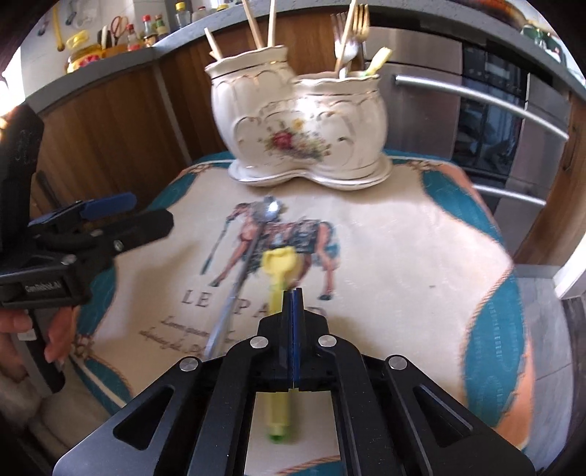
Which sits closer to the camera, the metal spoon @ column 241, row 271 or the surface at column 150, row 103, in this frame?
the metal spoon @ column 241, row 271
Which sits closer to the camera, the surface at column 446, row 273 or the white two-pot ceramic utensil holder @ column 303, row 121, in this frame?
the surface at column 446, row 273
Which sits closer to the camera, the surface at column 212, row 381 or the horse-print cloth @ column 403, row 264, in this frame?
the surface at column 212, row 381
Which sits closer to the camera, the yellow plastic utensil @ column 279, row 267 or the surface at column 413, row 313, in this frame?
the surface at column 413, row 313
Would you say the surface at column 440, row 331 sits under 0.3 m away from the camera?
yes
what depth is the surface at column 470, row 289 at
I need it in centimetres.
12.4 cm
